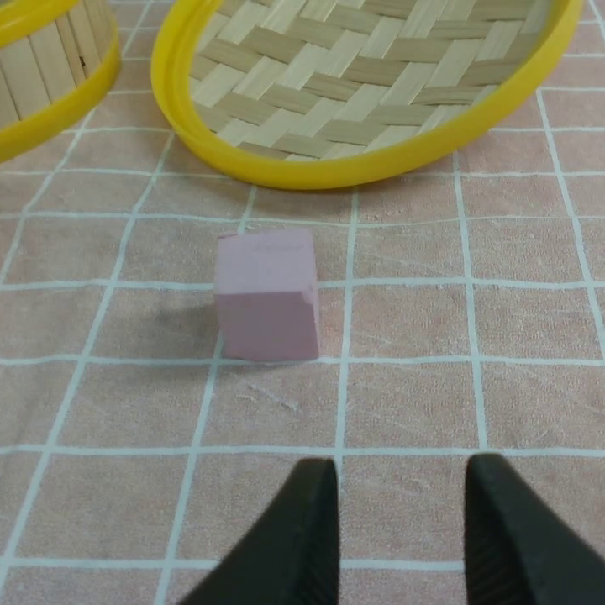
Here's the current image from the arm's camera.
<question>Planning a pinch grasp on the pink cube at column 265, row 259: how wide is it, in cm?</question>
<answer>Roughly 3.5 cm.</answer>
